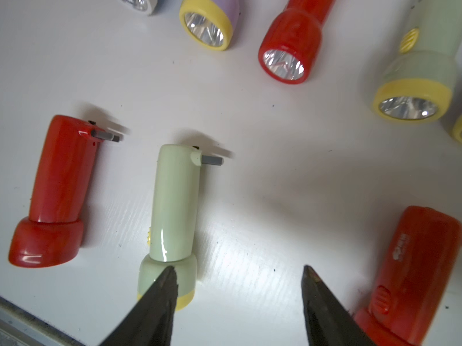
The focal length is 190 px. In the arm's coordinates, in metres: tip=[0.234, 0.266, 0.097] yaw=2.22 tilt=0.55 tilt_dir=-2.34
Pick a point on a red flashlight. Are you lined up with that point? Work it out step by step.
Red flashlight: pixel (46, 239)
Spot straight below the gripper: (248, 235)
Offset right in the picture ≈ -0.175 m
Offset up in the picture ≈ -0.002 m
Picture right, in the arm's axes = (cos(yaw), sin(yaw)) = (cos(2.22), sin(2.22)) = (-0.605, 0.797)
Picture up, in the arm's axes = (-sin(yaw), cos(yaw)) = (-0.797, -0.605)
Move = offset right * picture right + offset up * picture up = -0.175 * (-0.605, 0.797) + (-0.002) * (-0.797, -0.605) = (0.107, -0.138) m
New position = tip + move = (0.234, 0.266) + (0.107, -0.138) = (0.341, 0.128) m
Length of the move = sqrt(0.107^2 + (-0.138)^2) = 0.175 m
Lined up (within 0.02 m)? 0.175 >= 0.02, so no
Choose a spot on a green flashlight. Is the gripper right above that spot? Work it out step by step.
Green flashlight: pixel (416, 90)
Spot straight below the gripper: (248, 235)
Offset right in the picture ≈ 0.120 m
Offset up in the picture ≈ 0.107 m
Picture right, in the arm's axes = (cos(yaw), sin(yaw)) = (cos(2.22), sin(2.22)) = (-0.605, 0.797)
Picture up, in the arm's axes = (-sin(yaw), cos(yaw)) = (-0.797, -0.605)
Move = offset right * picture right + offset up * picture up = 0.120 * (-0.605, 0.797) + 0.107 * (-0.797, -0.605) = (-0.158, 0.031) m
New position = tip + move = (0.234, 0.266) + (-0.158, 0.031) = (0.076, 0.297) m
Length of the move = sqrt((-0.158)^2 + 0.031^2) = 0.161 m
Lined up (within 0.02 m)? 0.161 >= 0.02, so no
